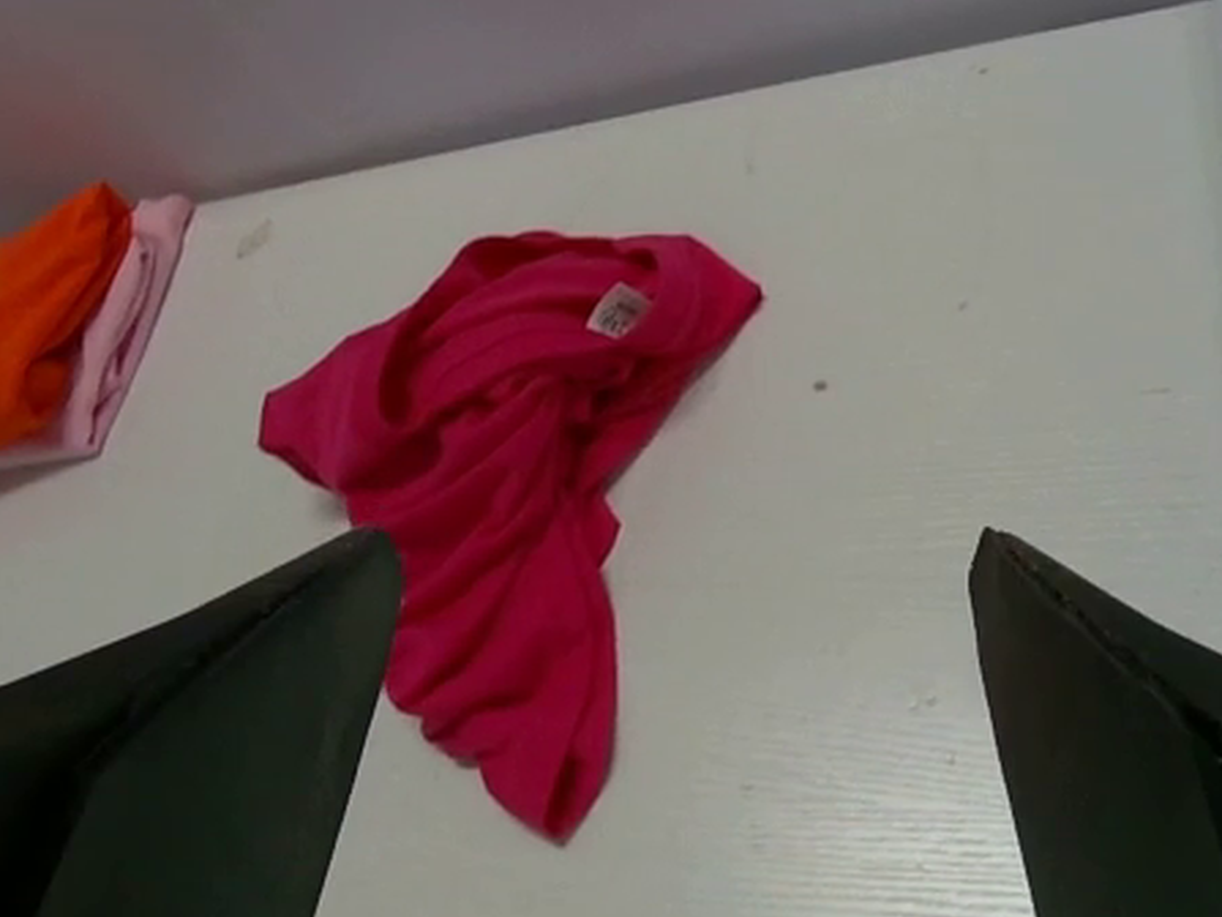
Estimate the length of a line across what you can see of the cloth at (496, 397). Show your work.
Physical span: about 24.2 cm
Opposite edges: (399, 702), (550, 232)
Span in pixels = sqrt((550 - 399)^2 + (702 - 232)^2) = 494 px
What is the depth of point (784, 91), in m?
0.614
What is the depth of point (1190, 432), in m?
0.408
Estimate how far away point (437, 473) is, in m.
0.463
